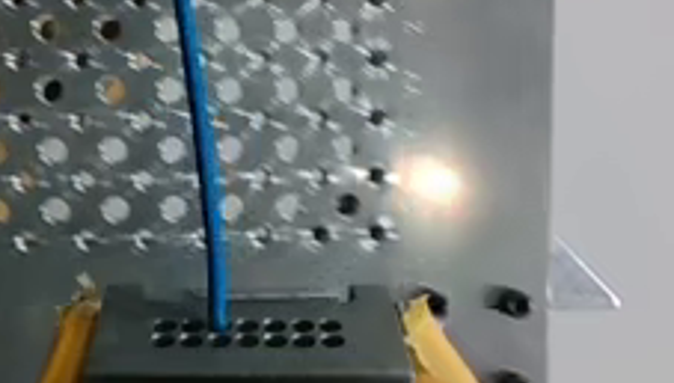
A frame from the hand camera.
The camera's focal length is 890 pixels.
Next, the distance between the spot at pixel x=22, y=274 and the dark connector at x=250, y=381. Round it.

21 centimeters

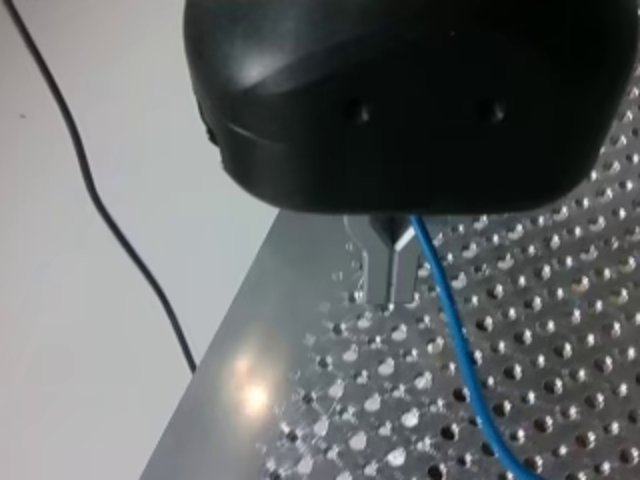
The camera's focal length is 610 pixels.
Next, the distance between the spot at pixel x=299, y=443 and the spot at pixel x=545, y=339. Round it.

14 centimeters

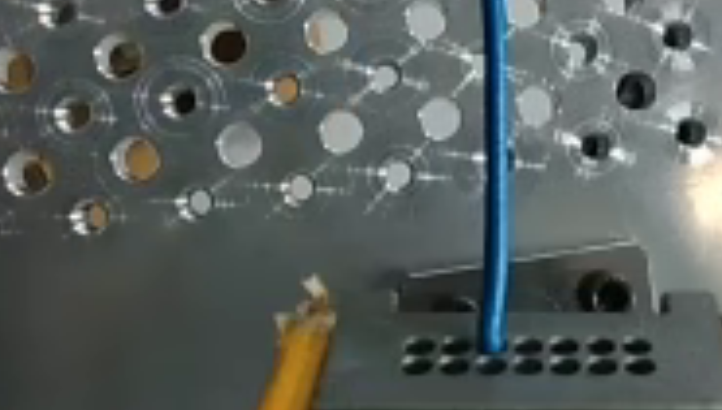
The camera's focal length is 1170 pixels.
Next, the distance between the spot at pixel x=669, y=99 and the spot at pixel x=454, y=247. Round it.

5 centimeters

